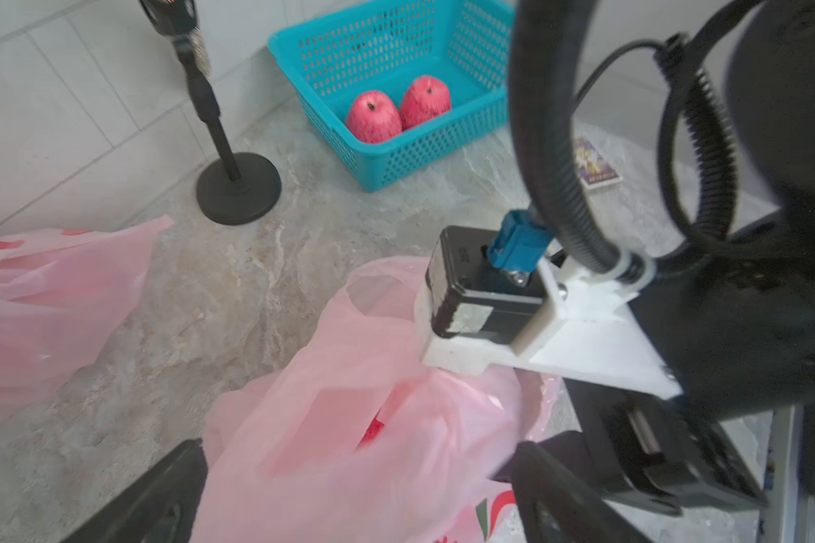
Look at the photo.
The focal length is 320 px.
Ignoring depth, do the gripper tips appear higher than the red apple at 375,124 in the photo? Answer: No
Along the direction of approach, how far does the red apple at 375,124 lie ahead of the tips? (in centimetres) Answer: 38 cm
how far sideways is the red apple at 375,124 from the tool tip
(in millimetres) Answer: Right by 17 mm
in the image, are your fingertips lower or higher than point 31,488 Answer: Higher
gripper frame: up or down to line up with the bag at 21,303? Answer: Down
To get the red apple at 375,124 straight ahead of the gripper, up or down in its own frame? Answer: Up
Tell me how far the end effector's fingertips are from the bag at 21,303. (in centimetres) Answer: 29 cm
